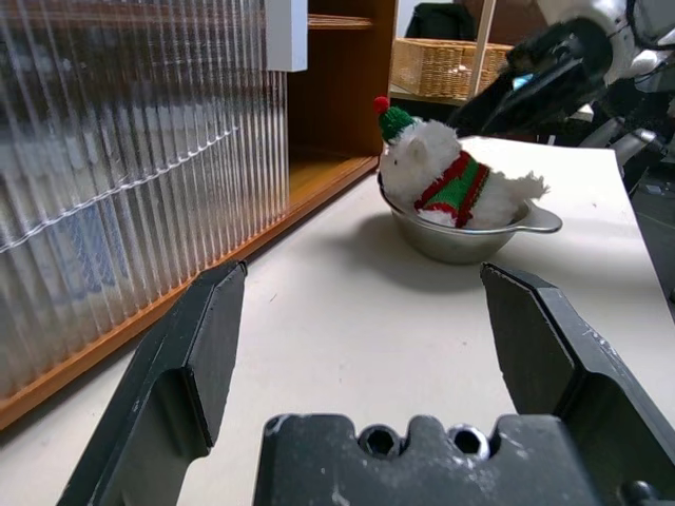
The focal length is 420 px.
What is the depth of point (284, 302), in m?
0.263
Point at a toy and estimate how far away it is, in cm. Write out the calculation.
Location: (432, 178)
Edge pixels: (421, 216), (460, 146)
Apparent span = √((460 - 421)² + (216 - 146)²) = 80 px
Physical span ≈ 6.1 cm
Distance from the camera = focal length × physical span / apparent span = 420 × 6.1 / 80 = 32.0 cm
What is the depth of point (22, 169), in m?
0.159
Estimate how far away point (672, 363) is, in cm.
22.6
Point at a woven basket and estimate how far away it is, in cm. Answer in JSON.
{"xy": [441, 58], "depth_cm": 101.5}
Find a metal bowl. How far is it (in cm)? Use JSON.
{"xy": [448, 245], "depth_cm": 30.4}
